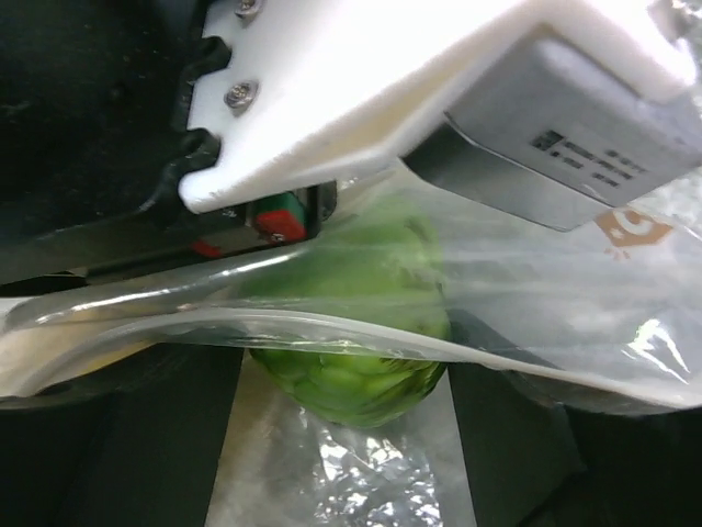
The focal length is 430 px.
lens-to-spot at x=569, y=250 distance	18 centimeters
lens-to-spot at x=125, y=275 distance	9 centimeters
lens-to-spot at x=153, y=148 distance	6 centimeters
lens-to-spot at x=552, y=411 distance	7 centimeters
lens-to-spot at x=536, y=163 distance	7 centimeters
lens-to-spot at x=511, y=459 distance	8 centimeters
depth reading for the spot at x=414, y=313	12 centimeters
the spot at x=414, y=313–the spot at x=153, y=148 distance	8 centimeters
